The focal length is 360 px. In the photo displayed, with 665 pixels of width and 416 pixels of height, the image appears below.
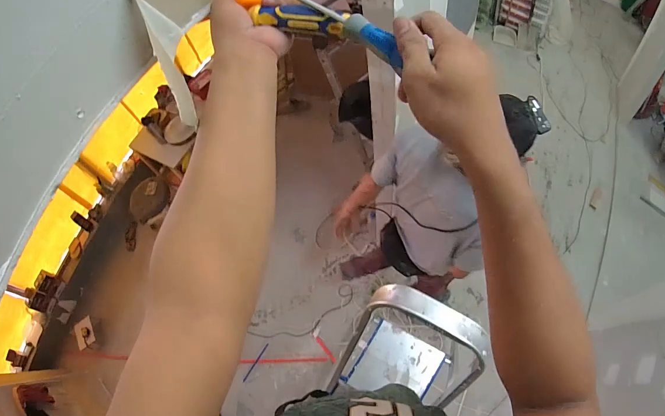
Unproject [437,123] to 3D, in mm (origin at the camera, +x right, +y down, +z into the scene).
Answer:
(74, -62, 244)

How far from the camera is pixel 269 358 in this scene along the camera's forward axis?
2.34 m

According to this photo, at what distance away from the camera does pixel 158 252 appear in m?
0.27

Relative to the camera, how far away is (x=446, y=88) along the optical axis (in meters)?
0.24

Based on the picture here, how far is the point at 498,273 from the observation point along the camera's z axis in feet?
0.88

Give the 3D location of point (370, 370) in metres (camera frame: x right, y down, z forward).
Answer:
(0.125, 0.506, 1.049)

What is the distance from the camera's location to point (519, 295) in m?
0.25

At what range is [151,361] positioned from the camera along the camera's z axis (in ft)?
0.70

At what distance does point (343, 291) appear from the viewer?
248.5cm

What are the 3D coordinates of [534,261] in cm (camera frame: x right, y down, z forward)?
(15.3, 3.3, 24.1)

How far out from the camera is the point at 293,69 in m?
3.31

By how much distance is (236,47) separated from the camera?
0.31 metres
